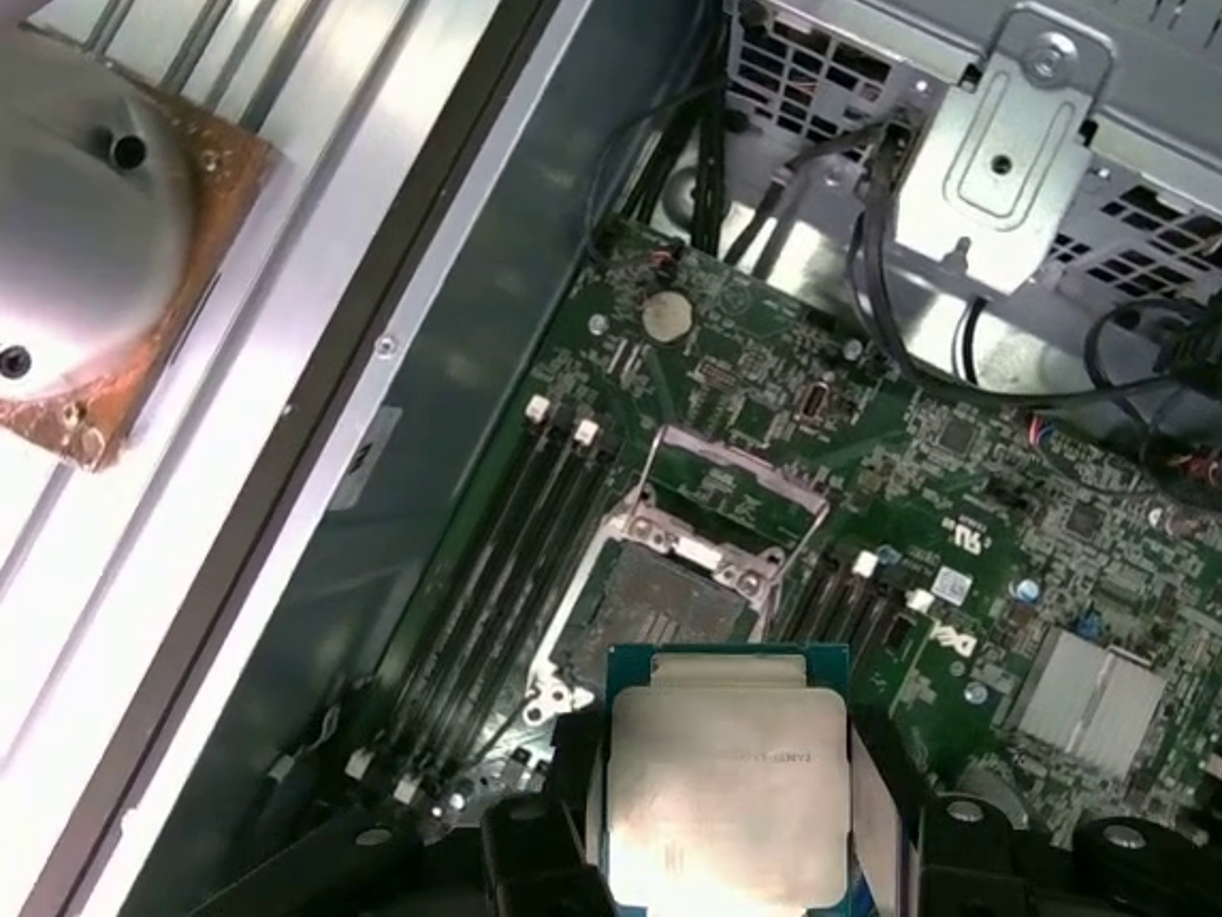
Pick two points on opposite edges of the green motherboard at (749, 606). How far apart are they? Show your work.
Actual size ≈ 30.1 cm
Edge pixels: (474, 475), (1185, 813)
Size in the image = √((1185 - 474)² + (813 - 475)²) = 787 px
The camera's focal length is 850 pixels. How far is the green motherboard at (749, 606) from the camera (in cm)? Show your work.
Depth = focal length · actual size / size in the image = 850 · 30.1 / 787 = 32.5 cm
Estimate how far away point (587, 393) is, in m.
0.33
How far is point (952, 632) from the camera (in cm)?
32.5
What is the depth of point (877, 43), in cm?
26.1
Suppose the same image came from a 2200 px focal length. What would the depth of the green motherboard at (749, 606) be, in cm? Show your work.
Depth = focal length · actual size / size in the image = 2200 · 30.1 / 787 = 84.1 cm
